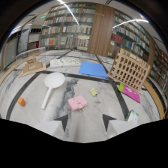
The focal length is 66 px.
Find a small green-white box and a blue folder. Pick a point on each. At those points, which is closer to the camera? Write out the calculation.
Small green-white box: pixel (132, 115), depth ≈ 18.9 cm
Blue folder: pixel (93, 70), depth ≈ 56.6 cm
Comparison: 18.9 < 56.6
Closer to the camera: small green-white box
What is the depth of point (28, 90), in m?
0.262
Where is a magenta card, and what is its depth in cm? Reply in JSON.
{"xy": [130, 92], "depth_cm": 38.5}
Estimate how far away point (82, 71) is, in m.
0.510
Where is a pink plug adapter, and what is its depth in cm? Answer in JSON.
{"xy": [77, 102], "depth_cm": 24.3}
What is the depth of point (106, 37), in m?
1.540
